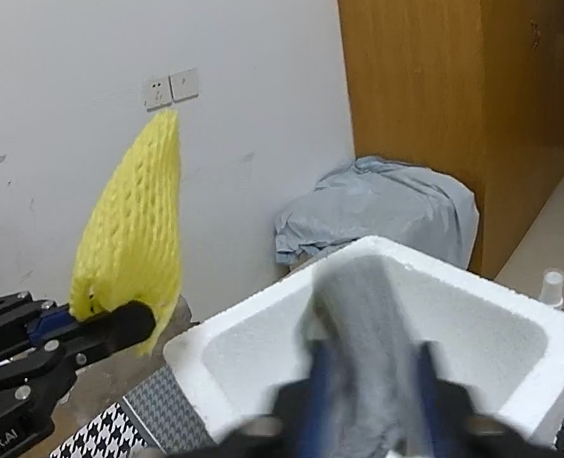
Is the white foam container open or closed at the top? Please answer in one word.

Open

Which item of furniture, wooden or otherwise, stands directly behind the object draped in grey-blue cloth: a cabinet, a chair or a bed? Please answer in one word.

Cabinet

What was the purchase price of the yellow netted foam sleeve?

The price of the yellow netted foam sleeve cannot be determined from the photo.

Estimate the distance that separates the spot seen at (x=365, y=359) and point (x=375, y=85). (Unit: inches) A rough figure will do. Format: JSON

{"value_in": 58}

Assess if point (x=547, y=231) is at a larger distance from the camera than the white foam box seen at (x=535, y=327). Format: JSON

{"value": true}

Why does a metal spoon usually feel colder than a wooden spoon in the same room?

Metal conducts heat away from the skin more quickly than wood does.

